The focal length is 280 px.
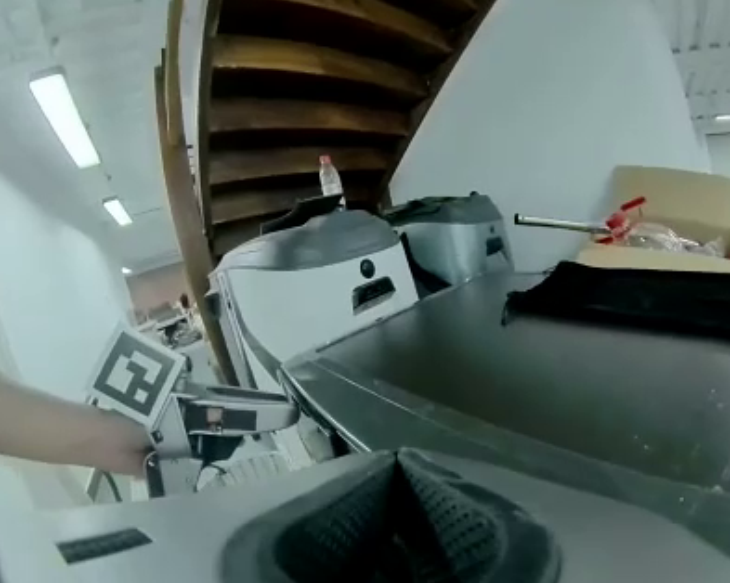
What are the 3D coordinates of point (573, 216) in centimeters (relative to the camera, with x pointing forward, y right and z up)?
(111.2, 98.0, 38.1)

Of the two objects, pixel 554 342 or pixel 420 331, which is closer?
pixel 554 342

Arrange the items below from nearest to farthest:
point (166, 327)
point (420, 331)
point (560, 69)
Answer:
point (420, 331) < point (560, 69) < point (166, 327)

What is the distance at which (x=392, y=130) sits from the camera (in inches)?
61.28

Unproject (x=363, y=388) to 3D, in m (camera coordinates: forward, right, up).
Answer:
(0.262, -0.003, -0.094)

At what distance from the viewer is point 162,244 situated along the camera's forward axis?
423.0 cm

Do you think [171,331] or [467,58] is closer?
[467,58]

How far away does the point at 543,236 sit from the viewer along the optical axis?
49.28 inches

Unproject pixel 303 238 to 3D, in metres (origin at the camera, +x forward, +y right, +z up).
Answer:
(0.680, -0.149, 0.128)

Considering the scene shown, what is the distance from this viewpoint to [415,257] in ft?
4.089

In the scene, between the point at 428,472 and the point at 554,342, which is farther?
the point at 554,342

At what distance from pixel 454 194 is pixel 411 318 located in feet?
4.466

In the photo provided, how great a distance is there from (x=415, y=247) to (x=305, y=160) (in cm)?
83.0

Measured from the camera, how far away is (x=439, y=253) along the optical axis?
3.773 feet

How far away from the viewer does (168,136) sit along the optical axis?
4.230ft

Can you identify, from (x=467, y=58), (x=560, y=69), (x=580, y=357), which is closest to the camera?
(x=580, y=357)

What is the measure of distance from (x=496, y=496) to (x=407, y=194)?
1927 millimetres

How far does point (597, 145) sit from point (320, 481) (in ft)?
4.980

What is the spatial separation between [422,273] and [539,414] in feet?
3.589

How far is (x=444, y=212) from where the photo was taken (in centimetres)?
109.5

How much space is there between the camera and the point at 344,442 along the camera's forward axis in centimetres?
20.7

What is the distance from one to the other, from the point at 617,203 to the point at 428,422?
135.5 centimetres

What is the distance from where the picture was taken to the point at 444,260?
114.5cm
